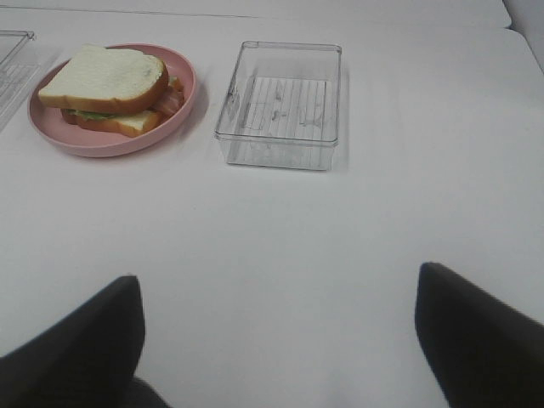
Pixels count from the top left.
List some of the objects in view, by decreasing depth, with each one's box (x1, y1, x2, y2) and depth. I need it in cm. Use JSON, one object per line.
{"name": "clear plastic basket", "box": [0, 31, 56, 131], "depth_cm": 62.3}
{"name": "clear plastic basket", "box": [215, 42, 342, 170], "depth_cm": 55.1}
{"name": "pink plate", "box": [28, 43, 197, 157], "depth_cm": 51.1}
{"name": "sandwich", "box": [38, 44, 184, 137], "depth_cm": 48.8}

